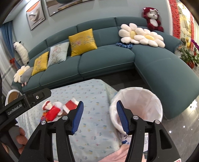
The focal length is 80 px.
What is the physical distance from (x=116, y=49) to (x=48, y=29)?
4.848ft

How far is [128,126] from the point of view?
0.07 m

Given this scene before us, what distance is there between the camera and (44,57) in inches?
44.89

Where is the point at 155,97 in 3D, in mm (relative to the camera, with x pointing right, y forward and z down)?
(280, 317, 67)

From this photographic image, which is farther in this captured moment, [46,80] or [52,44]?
[52,44]

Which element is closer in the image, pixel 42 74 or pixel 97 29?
pixel 42 74

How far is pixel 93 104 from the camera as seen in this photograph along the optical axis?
405 mm

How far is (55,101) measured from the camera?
476 mm

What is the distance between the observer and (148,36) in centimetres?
89.9

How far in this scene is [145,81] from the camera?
2.109 feet

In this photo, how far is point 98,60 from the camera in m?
0.87

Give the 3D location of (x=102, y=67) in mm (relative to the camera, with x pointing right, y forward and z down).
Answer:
(30, 869, -184)

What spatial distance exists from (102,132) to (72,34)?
1499 millimetres

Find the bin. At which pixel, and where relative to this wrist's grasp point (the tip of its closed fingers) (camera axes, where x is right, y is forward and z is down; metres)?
(138, 107), offset (0.251, 0.320, 0.119)

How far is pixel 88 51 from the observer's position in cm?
108.8

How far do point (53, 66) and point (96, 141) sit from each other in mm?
1177

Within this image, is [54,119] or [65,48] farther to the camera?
[65,48]

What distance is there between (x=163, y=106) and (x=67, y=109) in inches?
24.26
